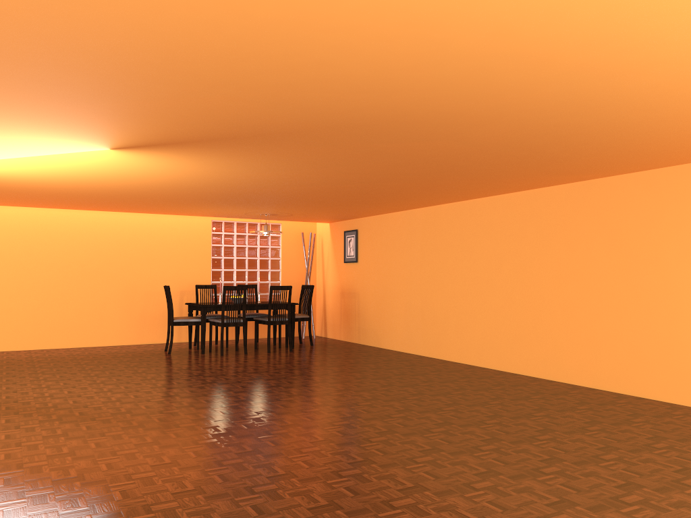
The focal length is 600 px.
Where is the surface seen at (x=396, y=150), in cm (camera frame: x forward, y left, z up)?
(384, -33, 69)

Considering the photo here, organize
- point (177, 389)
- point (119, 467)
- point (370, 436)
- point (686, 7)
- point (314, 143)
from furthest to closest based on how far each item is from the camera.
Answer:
1. point (177, 389)
2. point (314, 143)
3. point (370, 436)
4. point (119, 467)
5. point (686, 7)

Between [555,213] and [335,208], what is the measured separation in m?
2.67

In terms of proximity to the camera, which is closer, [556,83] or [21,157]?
[556,83]

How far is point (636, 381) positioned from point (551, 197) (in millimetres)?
1697

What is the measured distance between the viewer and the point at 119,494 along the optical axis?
2479 millimetres

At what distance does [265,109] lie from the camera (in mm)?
2906

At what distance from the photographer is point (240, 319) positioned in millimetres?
7026

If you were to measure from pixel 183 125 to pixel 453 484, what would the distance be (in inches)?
88.4

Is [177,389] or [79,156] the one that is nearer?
[79,156]

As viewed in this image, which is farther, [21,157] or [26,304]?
[26,304]

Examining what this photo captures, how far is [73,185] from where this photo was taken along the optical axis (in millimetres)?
5313

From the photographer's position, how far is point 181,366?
19.8 feet

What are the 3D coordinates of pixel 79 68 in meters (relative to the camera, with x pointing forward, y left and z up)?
(2.34, 1.04, 0.75)

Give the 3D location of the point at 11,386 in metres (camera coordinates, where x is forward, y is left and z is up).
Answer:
(4.89, 2.73, -1.04)

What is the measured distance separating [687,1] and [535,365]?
411cm

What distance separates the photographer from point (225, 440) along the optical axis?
130 inches

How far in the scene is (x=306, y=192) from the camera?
5.74 meters

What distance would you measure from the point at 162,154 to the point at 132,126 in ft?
2.39

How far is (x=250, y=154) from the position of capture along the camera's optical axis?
3.96 meters

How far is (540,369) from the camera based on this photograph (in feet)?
17.6

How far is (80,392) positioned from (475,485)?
132 inches

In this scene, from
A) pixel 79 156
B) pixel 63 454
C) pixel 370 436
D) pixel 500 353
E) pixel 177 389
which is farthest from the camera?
pixel 500 353
